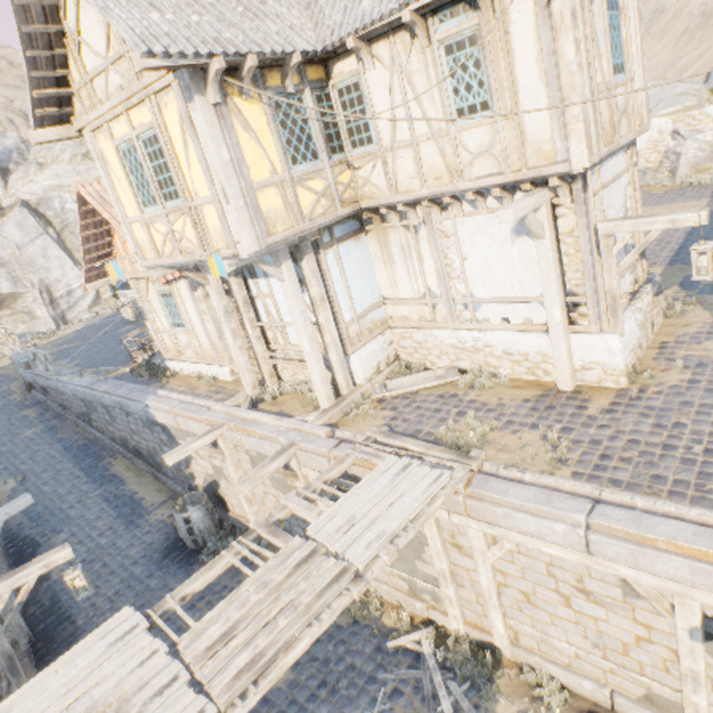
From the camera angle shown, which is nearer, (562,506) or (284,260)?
(562,506)

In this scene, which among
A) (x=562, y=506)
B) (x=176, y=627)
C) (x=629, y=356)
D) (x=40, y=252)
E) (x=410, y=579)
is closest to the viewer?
(x=562, y=506)

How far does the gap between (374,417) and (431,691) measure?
4687 mm

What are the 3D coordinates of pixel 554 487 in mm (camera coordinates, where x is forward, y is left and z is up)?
(7409, -2824, -1842)

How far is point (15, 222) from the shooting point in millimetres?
43108

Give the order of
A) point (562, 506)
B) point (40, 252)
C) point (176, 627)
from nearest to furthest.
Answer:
point (562, 506) < point (176, 627) < point (40, 252)

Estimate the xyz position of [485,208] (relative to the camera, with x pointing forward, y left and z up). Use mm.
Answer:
(9363, -2421, 2792)

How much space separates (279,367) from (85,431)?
10932mm

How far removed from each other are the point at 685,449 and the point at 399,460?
13.7ft

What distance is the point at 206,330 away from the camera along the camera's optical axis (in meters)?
14.6

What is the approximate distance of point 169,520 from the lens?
15.0 meters

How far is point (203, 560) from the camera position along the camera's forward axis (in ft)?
43.4

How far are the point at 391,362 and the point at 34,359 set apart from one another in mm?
16652

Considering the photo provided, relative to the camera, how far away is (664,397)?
339 inches

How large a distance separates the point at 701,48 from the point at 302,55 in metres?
76.7

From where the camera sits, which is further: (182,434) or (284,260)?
(182,434)

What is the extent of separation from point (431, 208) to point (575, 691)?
334 inches

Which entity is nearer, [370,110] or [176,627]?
[370,110]

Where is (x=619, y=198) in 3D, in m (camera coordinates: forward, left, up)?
(9.42, -4.97, 3.00)

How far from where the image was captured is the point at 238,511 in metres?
13.9

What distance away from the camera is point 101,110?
30.5 feet

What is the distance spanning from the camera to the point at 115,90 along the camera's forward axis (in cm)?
884

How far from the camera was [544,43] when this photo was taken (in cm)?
703
